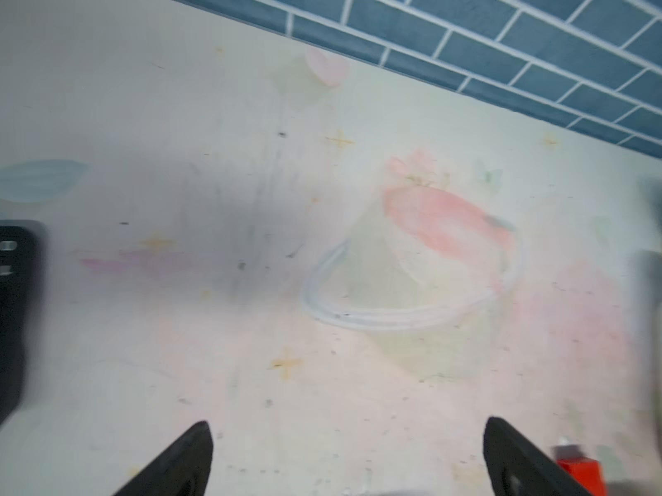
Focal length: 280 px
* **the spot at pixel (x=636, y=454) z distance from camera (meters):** 0.267
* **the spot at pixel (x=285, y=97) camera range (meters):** 0.316
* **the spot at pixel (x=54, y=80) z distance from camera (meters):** 0.262
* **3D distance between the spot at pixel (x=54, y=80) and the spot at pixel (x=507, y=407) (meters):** 0.491
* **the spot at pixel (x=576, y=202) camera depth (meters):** 0.381
